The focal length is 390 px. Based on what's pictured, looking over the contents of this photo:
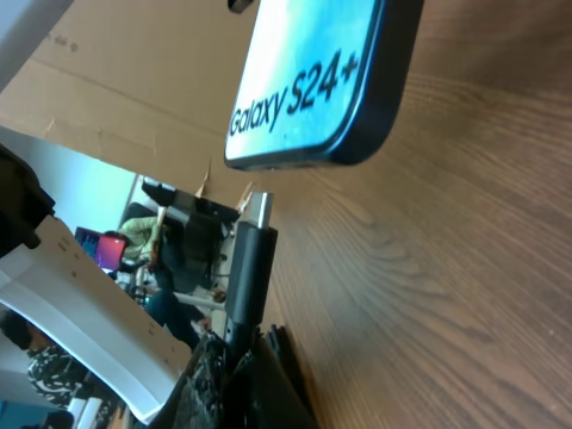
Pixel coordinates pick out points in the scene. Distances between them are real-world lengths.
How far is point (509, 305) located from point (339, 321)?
0.192 metres

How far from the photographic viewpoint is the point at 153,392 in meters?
0.313

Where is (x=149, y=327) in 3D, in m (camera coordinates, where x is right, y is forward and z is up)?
(-0.118, 0.322, -0.097)

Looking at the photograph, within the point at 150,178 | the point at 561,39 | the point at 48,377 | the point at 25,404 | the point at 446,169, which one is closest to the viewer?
the point at 561,39

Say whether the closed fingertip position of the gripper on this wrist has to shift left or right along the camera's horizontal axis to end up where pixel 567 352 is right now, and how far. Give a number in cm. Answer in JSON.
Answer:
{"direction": "right", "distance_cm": 17.0}

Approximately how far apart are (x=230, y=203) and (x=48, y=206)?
23.94 inches

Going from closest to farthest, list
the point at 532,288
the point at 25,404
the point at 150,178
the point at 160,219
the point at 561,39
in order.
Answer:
the point at 532,288
the point at 561,39
the point at 150,178
the point at 160,219
the point at 25,404

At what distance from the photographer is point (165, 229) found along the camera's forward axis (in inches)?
133.35

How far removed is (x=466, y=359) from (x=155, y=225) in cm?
331.9

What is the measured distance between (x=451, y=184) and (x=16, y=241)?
1.144 feet

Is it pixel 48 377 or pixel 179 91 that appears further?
pixel 48 377

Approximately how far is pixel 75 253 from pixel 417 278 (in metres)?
0.288

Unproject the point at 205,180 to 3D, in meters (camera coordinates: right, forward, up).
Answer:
(-0.181, 0.850, 0.076)

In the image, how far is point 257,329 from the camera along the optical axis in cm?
8.5

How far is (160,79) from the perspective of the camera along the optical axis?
0.750 metres

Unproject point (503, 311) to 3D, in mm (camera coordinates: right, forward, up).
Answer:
(146, 278, -66)

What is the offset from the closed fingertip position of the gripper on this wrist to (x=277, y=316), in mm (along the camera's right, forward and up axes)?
(-4, 473, -114)

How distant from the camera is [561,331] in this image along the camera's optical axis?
9.60 inches

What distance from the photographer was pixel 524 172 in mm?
299

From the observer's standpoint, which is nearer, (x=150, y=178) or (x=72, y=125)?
(x=72, y=125)

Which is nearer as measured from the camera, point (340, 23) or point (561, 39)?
point (340, 23)

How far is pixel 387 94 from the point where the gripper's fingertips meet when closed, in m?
0.068

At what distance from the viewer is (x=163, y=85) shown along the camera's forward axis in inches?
29.74

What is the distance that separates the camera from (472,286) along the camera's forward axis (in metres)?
0.305

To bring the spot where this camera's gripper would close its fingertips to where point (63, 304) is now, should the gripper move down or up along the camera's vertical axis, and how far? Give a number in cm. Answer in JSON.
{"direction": "down", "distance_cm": 3.2}

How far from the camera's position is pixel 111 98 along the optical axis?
73.6cm

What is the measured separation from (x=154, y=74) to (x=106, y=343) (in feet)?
1.984
